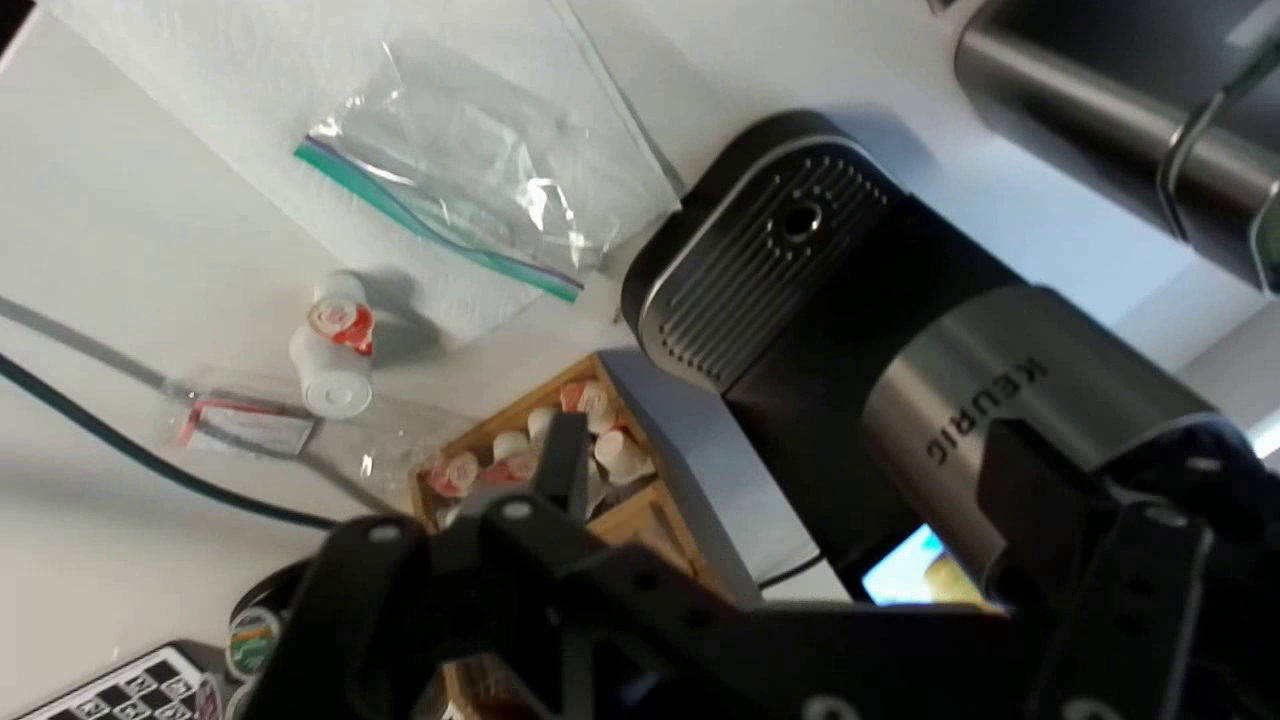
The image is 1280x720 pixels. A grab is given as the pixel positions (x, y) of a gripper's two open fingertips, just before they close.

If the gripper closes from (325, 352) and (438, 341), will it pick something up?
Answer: No

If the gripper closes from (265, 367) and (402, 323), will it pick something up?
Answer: Yes

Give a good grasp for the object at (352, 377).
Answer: [[285, 334], [388, 339]]

